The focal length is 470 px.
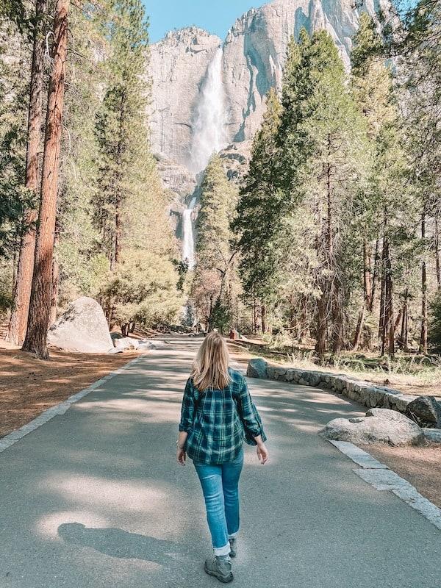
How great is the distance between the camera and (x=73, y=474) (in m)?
4.27

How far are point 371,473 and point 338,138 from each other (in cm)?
1550

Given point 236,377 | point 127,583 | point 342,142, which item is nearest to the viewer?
point 127,583

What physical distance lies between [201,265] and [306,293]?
3520 cm

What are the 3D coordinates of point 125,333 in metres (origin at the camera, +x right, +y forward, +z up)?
(-5.82, 28.50, -2.41)

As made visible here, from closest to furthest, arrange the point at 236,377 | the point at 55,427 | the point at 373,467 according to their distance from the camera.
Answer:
the point at 236,377
the point at 373,467
the point at 55,427

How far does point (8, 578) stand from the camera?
2.53 m

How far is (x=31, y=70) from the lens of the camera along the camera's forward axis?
16531 mm

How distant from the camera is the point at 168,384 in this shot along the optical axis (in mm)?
10305

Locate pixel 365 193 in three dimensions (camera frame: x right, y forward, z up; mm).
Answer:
(5639, 18094, 3897)

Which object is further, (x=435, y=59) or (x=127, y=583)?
(x=435, y=59)

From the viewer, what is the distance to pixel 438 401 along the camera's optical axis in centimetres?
773

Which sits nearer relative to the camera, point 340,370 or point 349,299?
point 340,370

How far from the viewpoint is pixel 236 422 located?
2916 millimetres

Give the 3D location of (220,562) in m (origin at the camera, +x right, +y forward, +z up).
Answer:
(0.00, 2.62, -1.51)

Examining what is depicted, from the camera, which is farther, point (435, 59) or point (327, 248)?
point (327, 248)

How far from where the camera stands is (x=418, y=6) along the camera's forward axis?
30.5 feet

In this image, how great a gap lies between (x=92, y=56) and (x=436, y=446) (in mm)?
15558

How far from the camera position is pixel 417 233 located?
23.9 metres

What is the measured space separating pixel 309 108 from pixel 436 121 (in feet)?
31.5

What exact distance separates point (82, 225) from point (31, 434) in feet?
52.1

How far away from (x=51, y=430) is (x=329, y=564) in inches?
165

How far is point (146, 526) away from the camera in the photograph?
323 cm
